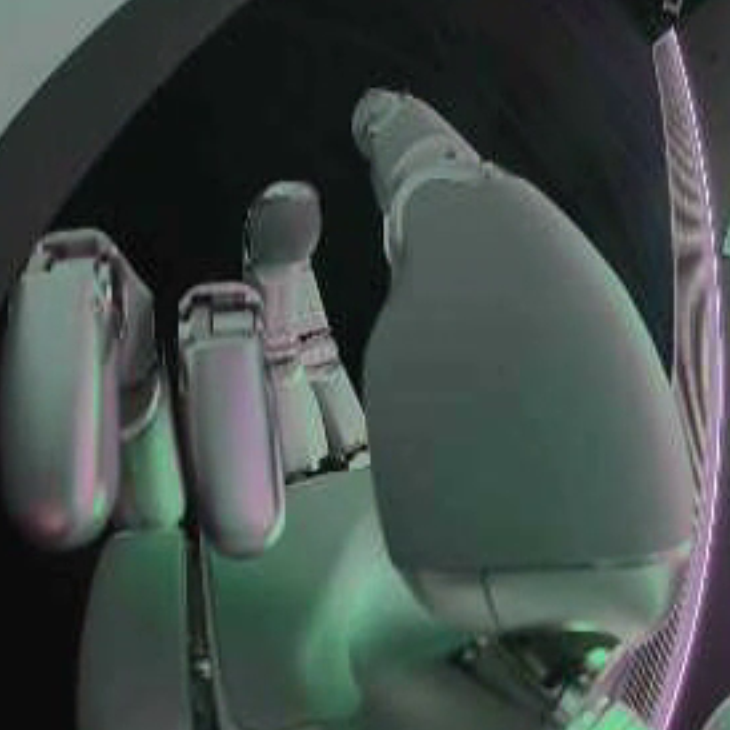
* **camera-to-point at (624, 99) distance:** 4.3 ft
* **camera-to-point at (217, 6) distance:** 0.8 ft
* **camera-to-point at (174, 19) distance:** 0.7 ft
